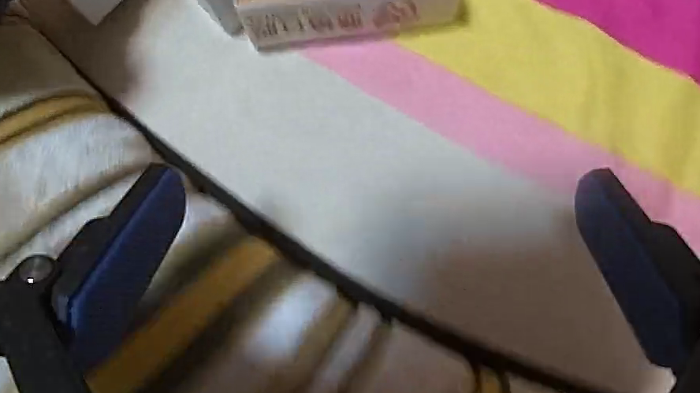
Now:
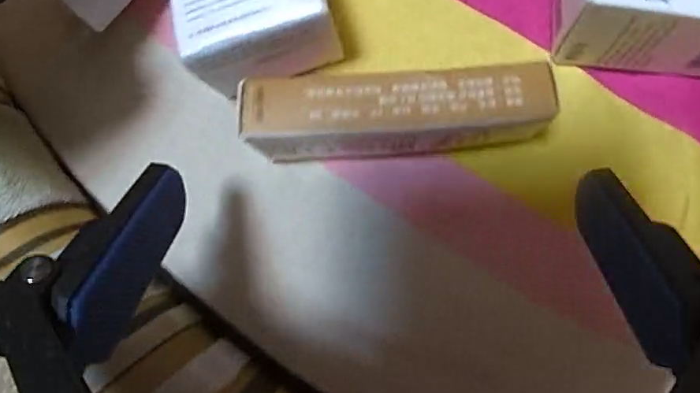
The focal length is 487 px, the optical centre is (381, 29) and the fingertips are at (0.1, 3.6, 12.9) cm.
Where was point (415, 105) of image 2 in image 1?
out of view
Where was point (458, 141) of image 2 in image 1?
[394, 16]
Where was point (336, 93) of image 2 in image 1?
out of view
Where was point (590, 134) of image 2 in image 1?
[503, 20]
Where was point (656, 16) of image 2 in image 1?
out of view
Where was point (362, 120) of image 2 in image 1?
out of view
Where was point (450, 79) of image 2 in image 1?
out of view
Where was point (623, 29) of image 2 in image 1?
out of view
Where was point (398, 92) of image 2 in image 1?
out of view
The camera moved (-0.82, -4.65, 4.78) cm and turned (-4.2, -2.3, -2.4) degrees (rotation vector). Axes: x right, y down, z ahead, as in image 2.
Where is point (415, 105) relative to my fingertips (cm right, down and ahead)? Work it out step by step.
Same point in image 1: out of view, so can't triangulate
Depth ≈ 11.3 cm
Right of the camera = (x − centre x) × depth / focal length = (415 − 381) × 11.3 / 487 = 0.8 cm
Down from the camera = (y − centre y) × depth / focal length = (105 − 29) × 11.3 / 487 = 1.8 cm
Offset = (right, down, depth) − fingertips = (0.8, 1.8, 11.3) − (0.1, 3.6, 12.9) = (0.7, -1.8, -1.6) cm
Would closing now pinch that exact spot? no
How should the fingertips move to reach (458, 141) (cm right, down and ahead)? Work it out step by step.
Same point in image 1: (394, 16)
Lens distortion: small
Corrected for the turn = (394, 16) rotated by (4.2, 2.3, 2.4) degrees = (415, -19)
Parallax in y = -19 − 141 = -160 px
Pixels from centre = -19 − 29 = -48 px
Depth = (focal length × move down − pixels from centre × move ahead) / parallax = (487 × (-4.65) − (-48) × 4.78) / (-160) = (-2264.55 − (-229.44)) / (-160) = -2035.11 / (-160) = 12.7 cm
Right of the camera = (x − centre x) × depth / focal length = (458 − 381) × 12.7 / 487 = 2.0 cm
Down from the camera = (y − centre y) × depth / focal length = (141 − 29) × 12.7 / 487 = 2.9 cm
Offset = (right, down, depth) − fingertips = (2.0, 2.9, 12.7) − (0.1, 3.6, 12.9) = (1.9, -0.7, -0.2) cm
Would closing now pinch that exact spot? yes
